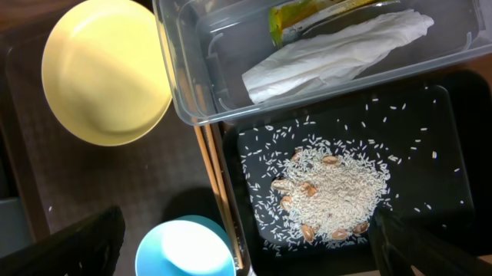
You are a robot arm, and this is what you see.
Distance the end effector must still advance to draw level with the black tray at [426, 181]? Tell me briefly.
16.7 centimeters along the approach axis.
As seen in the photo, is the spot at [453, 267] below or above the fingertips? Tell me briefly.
The spot at [453, 267] appears below the fingertips in the photo.
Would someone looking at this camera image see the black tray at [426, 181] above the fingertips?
Yes.
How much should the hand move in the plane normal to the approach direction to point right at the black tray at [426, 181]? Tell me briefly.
Move 20.9 centimeters to the right and 9.3 centimeters down.
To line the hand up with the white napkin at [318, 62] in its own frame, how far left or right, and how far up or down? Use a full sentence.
It's 7.9 centimeters to the right and 3.3 centimeters up in the gripper's frame.
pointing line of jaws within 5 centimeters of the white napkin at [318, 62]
no
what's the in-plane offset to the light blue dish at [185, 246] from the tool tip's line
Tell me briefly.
Go 7.8 centimeters to the left and 19.8 centimeters down.
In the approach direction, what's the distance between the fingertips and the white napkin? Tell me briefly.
Roughly 20.5 centimeters.
